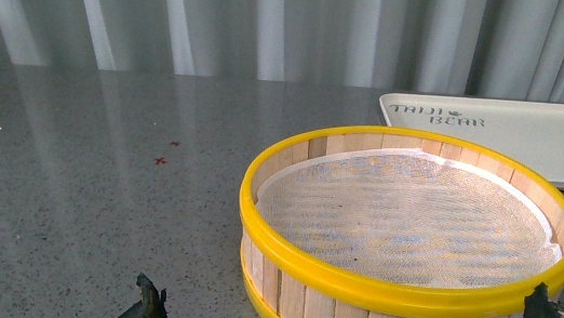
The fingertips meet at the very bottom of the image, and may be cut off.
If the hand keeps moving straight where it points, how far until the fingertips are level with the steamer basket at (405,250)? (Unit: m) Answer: 0.165
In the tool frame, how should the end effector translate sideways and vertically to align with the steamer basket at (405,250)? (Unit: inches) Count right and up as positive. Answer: [+2.4, -3.8]
